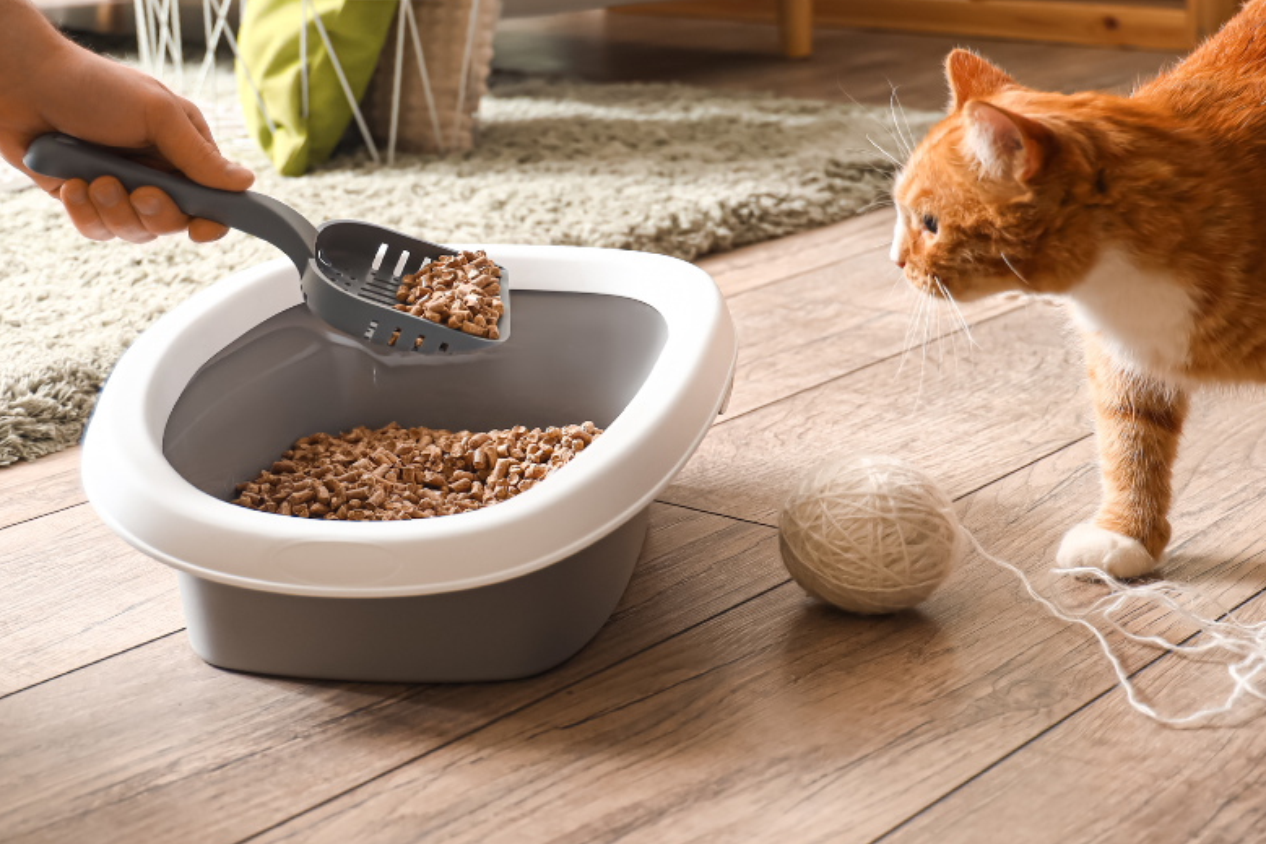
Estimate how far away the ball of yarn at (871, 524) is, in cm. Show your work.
Edges: (778, 533), (961, 534)
True span ≈ 10.8 cm
Span in pixels = √((961 − 778)² + (534 − 533)²) = 183 px
Focal length ≈ 1720 px
Distance = focal length × true span ÷ span in pixels = 1720 × 10.8 ÷ 183 = 101.5 cm
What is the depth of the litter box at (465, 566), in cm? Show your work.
Edges: (82, 435), (705, 435)
True span ≈ 36.2 cm
Span in pixels = 705 − 82 = 623 px
Distance = focal length × true span ÷ span in pixels = 1720 × 36.2 ÷ 623 = 99.9 cm
